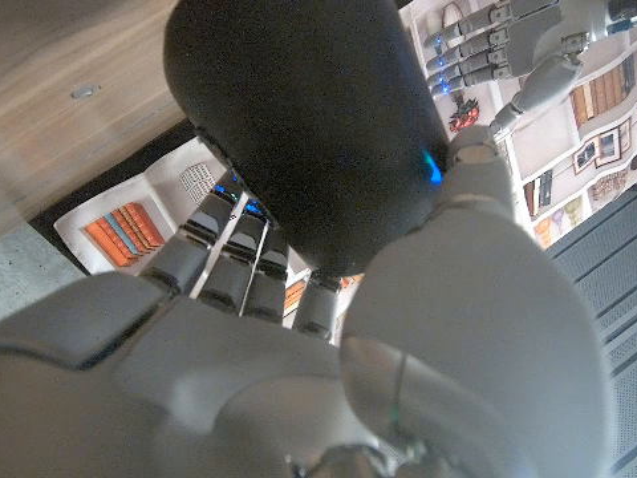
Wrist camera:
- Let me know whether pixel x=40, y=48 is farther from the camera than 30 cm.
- no
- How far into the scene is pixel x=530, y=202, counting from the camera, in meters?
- 0.926 m
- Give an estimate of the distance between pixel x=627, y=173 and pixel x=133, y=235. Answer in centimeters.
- 148.6 cm
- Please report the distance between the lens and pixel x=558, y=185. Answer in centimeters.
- 93.6 cm
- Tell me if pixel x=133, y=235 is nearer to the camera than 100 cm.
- yes
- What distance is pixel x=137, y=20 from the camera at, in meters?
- 0.193 m
